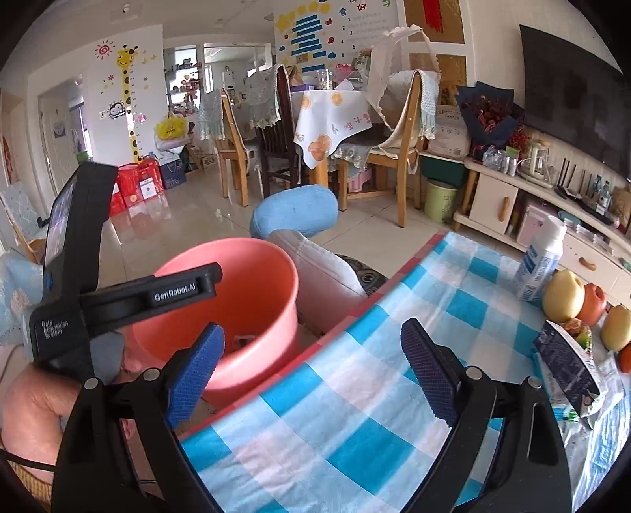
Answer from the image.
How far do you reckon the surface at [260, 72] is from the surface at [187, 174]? about 226.6 centimeters
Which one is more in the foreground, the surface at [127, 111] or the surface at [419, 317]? the surface at [419, 317]
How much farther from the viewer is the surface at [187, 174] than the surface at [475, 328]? about 256.5 centimeters
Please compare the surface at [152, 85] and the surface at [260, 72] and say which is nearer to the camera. the surface at [260, 72]
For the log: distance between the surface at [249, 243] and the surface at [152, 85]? about 326.0 centimeters
